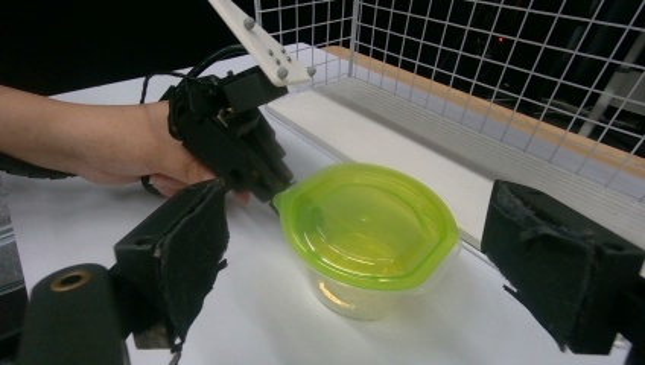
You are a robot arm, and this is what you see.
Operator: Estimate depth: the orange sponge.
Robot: no orange sponge in view
